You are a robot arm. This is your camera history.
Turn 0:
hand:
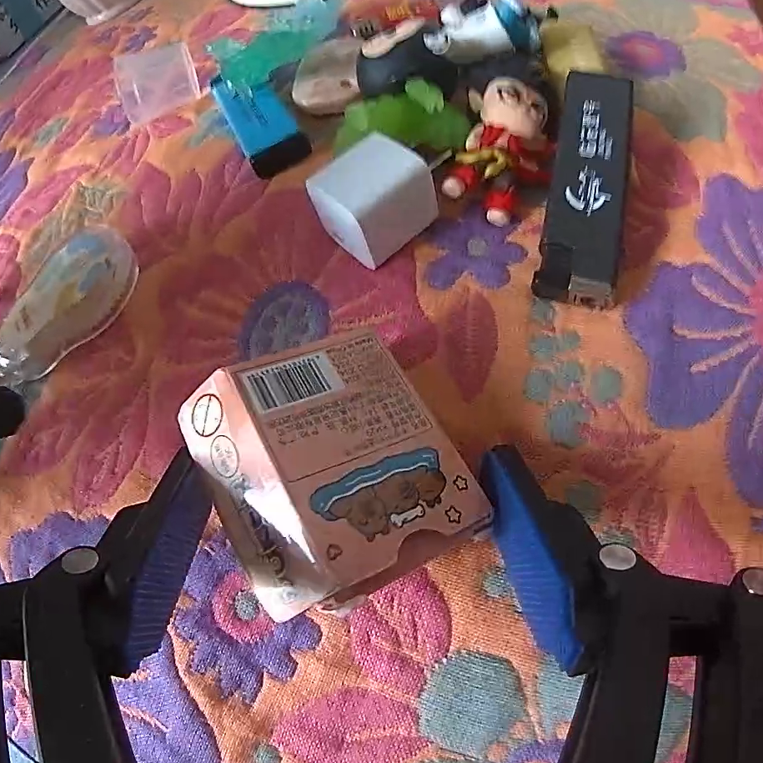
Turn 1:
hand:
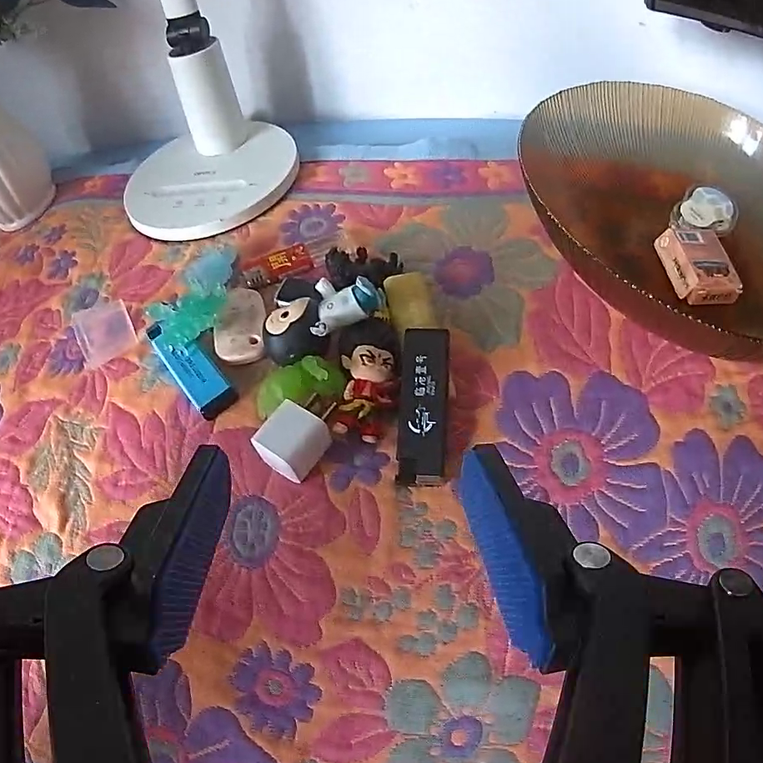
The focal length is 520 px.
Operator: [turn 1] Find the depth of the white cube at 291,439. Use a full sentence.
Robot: The camera depth at the white cube at 291,439 is 239 mm.
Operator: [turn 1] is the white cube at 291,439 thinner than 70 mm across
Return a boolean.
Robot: true
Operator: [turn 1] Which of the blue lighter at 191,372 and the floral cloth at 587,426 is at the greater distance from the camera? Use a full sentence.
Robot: Seen from the camera, of the blue lighter at 191,372 and the floral cloth at 587,426 the further one is the blue lighter.
